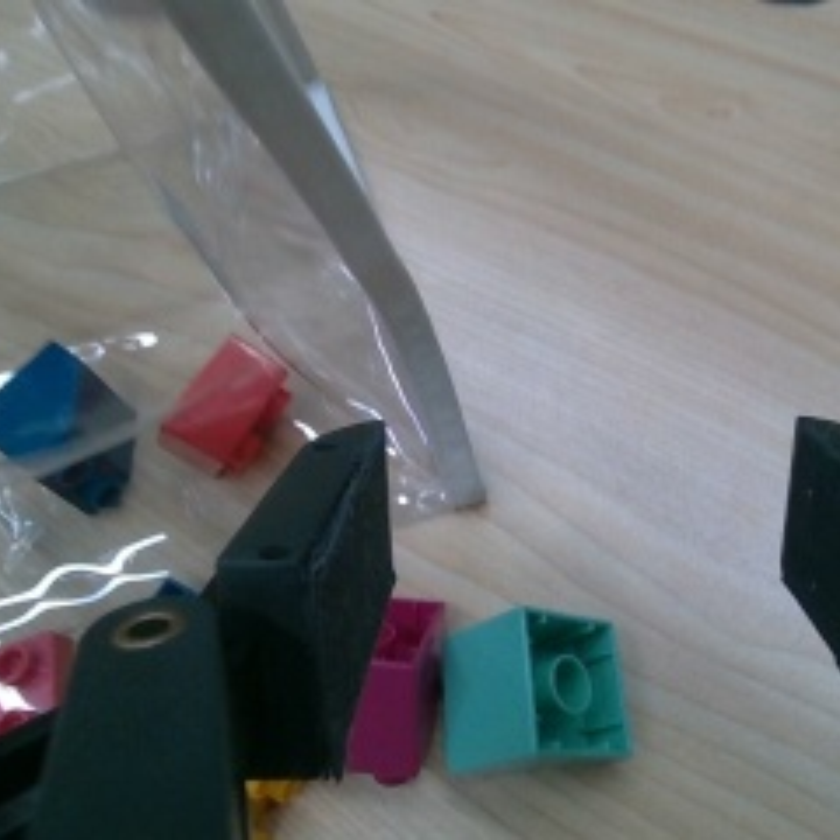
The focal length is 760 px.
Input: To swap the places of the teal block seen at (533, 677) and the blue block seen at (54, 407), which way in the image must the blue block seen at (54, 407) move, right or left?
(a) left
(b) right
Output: (b) right
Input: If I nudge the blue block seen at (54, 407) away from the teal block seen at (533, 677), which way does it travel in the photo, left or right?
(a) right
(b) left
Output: (b) left
